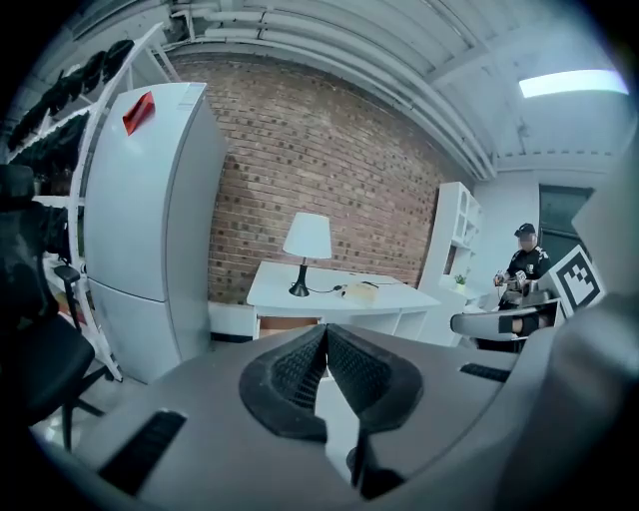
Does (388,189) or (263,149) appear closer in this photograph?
(263,149)

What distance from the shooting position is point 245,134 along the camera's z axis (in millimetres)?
864

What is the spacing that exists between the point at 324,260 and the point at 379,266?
0.608 meters

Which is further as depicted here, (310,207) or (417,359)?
(310,207)

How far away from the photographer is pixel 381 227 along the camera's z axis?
4.558 feet

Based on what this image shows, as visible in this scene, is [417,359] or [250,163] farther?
[250,163]

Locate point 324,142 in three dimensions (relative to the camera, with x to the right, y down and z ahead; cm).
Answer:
(3.1, -89.4, 105.2)

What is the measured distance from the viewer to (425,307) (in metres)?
0.892

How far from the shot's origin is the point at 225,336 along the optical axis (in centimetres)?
107.4

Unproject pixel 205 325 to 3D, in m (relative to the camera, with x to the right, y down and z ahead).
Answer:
(-0.877, 0.551, 0.913)

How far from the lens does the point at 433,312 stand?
1404 millimetres

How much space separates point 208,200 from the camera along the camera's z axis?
757 millimetres

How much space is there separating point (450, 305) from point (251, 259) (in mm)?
1941

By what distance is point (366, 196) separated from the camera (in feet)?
4.166

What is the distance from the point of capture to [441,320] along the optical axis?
1290 mm

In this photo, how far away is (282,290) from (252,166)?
2.949 feet

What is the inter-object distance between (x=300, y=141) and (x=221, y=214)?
80.2 centimetres
